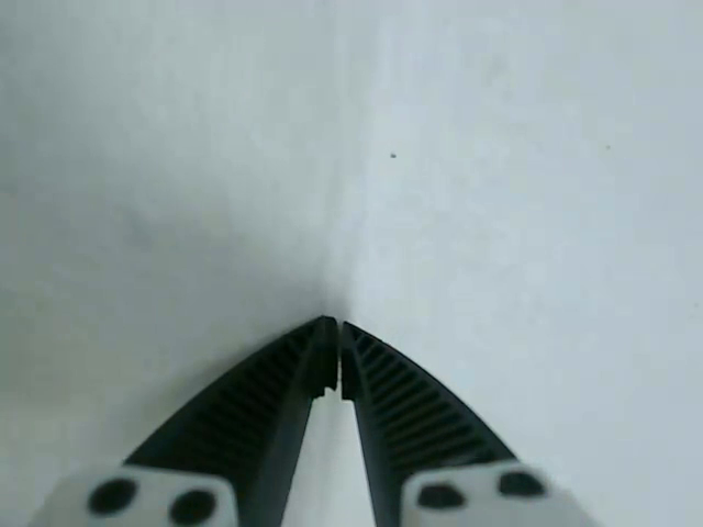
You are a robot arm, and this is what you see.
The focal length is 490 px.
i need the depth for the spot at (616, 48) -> 12.0 cm from the camera.
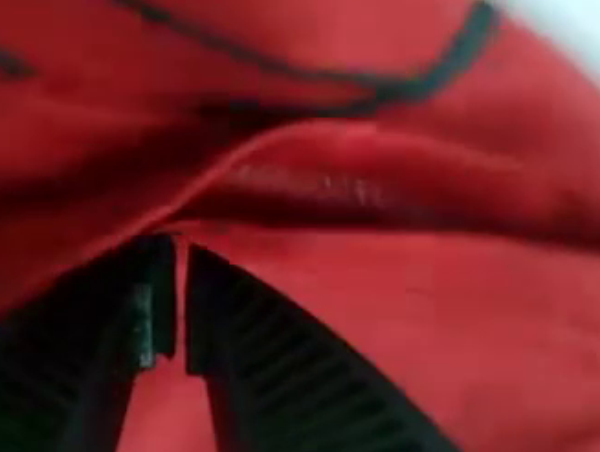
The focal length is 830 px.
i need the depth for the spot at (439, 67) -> 12.6 cm from the camera.
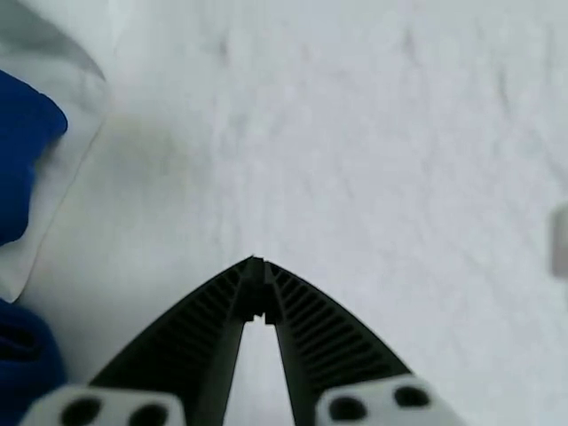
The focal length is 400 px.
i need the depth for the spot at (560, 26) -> 16.2 cm from the camera.
